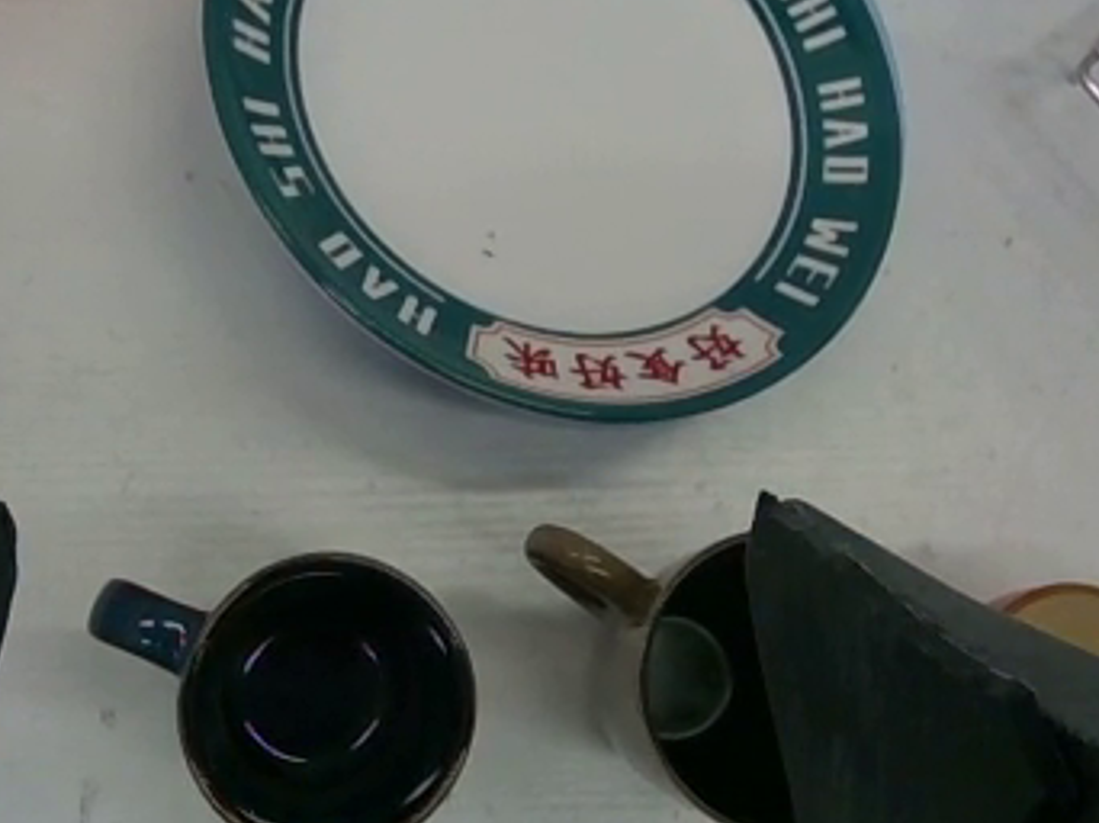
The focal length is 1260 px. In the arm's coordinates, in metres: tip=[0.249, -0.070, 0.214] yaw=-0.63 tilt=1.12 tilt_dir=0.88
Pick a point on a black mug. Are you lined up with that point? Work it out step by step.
Black mug: pixel (329, 676)
Spot straight below the gripper: (309, 672)
Offset right in the picture ≈ 0.006 m
Offset up in the picture ≈ -0.001 m
Picture right, in the arm's axes = (cos(yaw), sin(yaw)) = (cos(-0.63), sin(-0.63)) = (0.808, -0.589)
Picture up, in the arm's axes = (-sin(yaw), cos(yaw)) = (0.589, 0.808)
Move = offset right × picture right + offset up × picture up = 0.006 × (0.808, -0.589) + (-0.001) × (0.589, 0.808) = (0.004, -0.004) m
New position = tip + move = (0.249, -0.070) + (0.004, -0.004) = (0.253, -0.074) m
Length of the move = √(0.004² + (-0.004)²) = 0.006 m
Lined up (within 0.02 m)? 0.006 < 0.02, so yes
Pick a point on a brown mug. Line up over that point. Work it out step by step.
Brown mug: pixel (686, 712)
Spot straight below the gripper: (309, 672)
Offset right in the picture ≈ 0.106 m
Offset up in the picture ≈ -0.009 m
Picture right, in the arm's axes = (cos(yaw), sin(yaw)) = (cos(-0.63), sin(-0.63)) = (0.808, -0.589)
Picture up, in the arm's axes = (-sin(yaw), cos(yaw)) = (0.589, 0.808)
Move = offset right × picture right + offset up × picture up = 0.106 × (0.808, -0.589) + (-0.009) × (0.589, 0.808) = (0.080, -0.070) m
New position = tip + move = (0.249, -0.070) + (0.080, -0.070) = (0.329, -0.140) m
Length of the move = √(0.080² + (-0.070)²) = 0.106 m
Lined up to begin with (within 0.02 m)? 0.106 ≥ 0.02, so no
